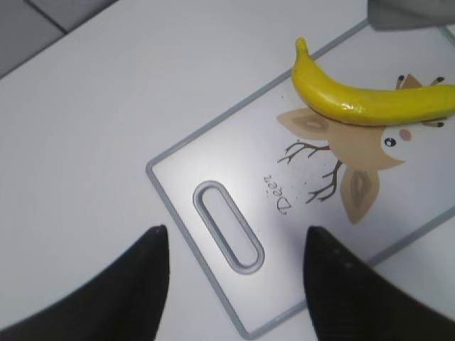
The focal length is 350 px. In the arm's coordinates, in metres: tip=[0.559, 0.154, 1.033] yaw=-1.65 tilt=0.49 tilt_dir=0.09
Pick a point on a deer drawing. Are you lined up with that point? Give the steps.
Deer drawing: at (356, 145)
Going straight down, the gripper lands at: (252, 218)
Gap right in the picture ~ 0.108 m
Gap up in the picture ~ 0.080 m
Picture right, in the arm's axes = (cos(yaw), sin(yaw)) = (cos(-1.65), sin(-1.65)) = (-0.079, -0.997)
Picture up, in the arm's axes = (-sin(yaw), cos(yaw)) = (0.997, -0.079)
Move = gap right * picture right + gap up * picture up = 0.108 * (-0.079, -0.997) + 0.080 * (0.997, -0.079) = (0.071, -0.114) m
New position = tip + move = (0.559, 0.154) + (0.071, -0.114) = (0.630, 0.040) m
Distance to move = sqrt(0.071**2 + (-0.114)**2) = 0.134 m
Lined up (within 0.02 m)? 0.134 >= 0.02, so no
